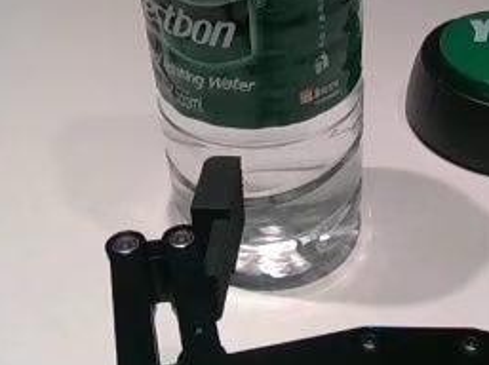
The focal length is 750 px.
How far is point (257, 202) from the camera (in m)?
0.233
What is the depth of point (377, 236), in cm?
28.1
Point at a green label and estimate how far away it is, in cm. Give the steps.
Pixel: (255, 31)
Edges: (147, 29), (360, 20)
Size in the image = sqrt((360 - 147)**2 + (29 - 20)**2) = 213 px
True size ~ 6.0 cm
Depth = focal length * true size / size in the image = 750 * 6.0 / 213 = 21.1 cm
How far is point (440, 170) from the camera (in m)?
0.314
